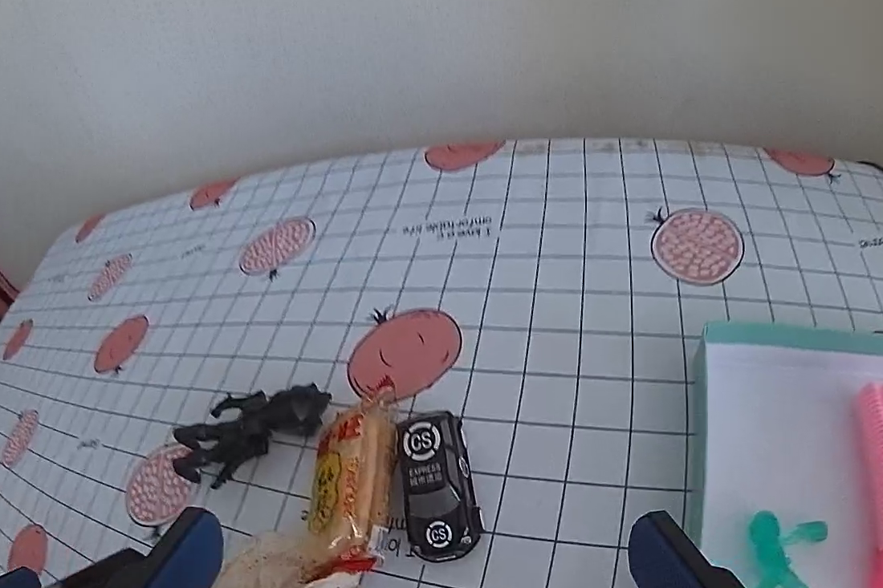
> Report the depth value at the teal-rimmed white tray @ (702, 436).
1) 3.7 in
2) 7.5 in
2
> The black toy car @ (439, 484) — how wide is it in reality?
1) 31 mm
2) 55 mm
1
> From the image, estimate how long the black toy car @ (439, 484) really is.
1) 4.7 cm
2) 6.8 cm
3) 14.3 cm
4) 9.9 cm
2
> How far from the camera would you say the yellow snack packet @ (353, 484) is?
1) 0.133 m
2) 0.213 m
2
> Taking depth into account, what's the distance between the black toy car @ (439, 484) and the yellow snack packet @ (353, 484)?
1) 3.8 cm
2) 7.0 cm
1
